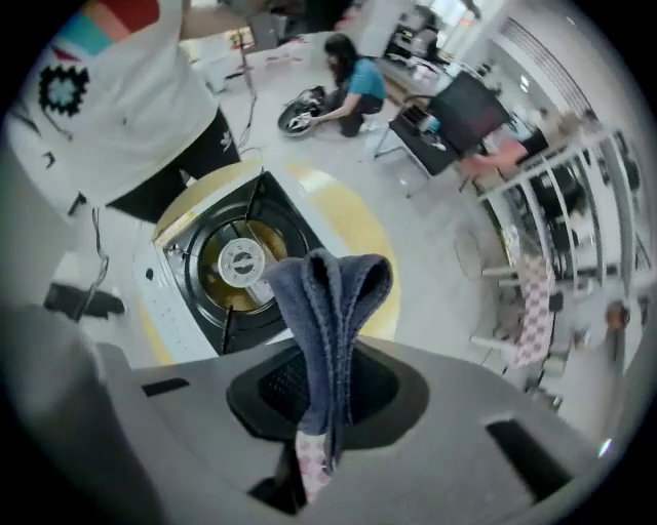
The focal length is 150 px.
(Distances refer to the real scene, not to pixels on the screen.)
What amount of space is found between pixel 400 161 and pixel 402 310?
4.487 ft

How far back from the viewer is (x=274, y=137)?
110.2 centimetres

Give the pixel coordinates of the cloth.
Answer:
(332, 303)

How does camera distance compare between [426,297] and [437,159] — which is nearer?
[437,159]

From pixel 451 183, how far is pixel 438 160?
2.894ft

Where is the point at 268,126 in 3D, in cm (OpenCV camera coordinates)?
(-57.0, -122.1, 110.8)

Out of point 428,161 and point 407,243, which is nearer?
point 428,161

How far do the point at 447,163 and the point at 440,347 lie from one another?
1.55m

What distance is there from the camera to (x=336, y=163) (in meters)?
1.16

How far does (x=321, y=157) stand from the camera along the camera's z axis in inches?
44.95

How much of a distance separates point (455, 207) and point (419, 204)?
53.7 cm

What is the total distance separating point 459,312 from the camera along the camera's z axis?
1203mm

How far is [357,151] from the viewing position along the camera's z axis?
120.8cm

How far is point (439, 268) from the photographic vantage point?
3.962 feet

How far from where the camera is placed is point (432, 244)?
122.0 centimetres

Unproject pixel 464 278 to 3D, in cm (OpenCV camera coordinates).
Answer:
(135.2, 20.2, 125.2)

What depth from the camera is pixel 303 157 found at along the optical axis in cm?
111.7

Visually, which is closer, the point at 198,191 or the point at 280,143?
the point at 198,191
